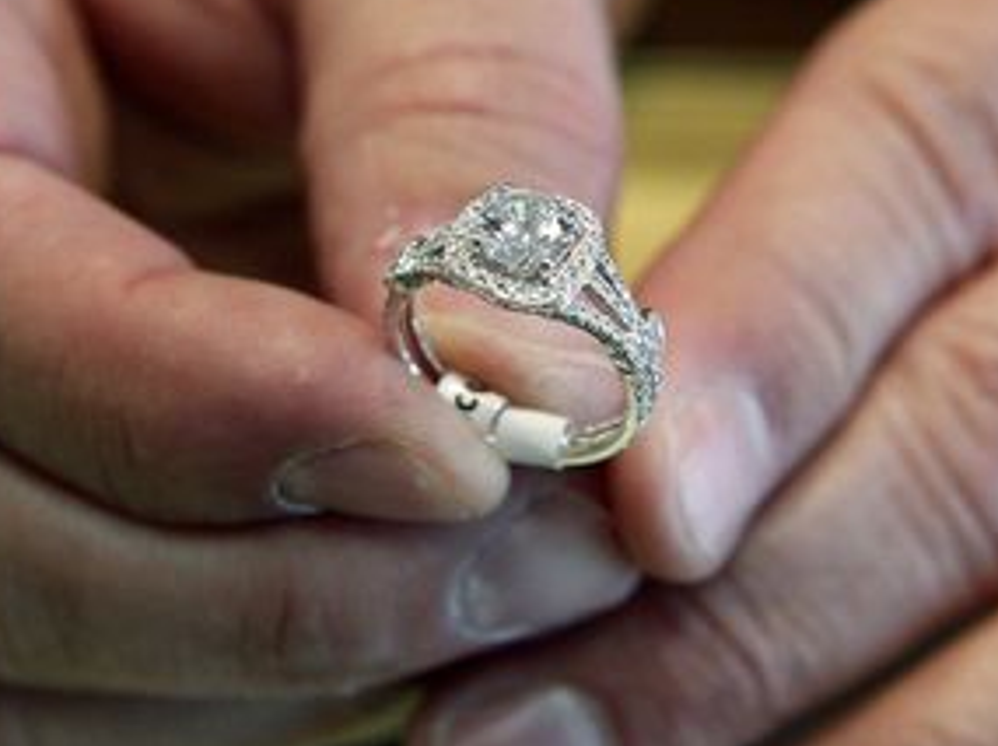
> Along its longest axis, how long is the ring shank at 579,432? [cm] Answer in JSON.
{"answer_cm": 1.9}
